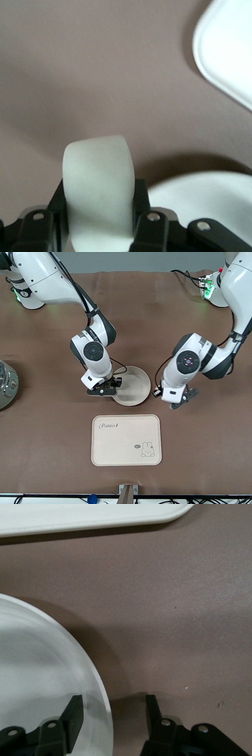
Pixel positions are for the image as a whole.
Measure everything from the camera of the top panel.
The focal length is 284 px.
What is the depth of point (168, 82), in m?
0.220
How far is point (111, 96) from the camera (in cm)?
22.2
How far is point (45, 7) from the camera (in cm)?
20.6
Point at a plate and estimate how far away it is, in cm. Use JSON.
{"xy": [235, 221], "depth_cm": 24.9}
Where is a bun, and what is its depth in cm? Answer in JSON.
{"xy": [98, 194], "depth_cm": 13.3}
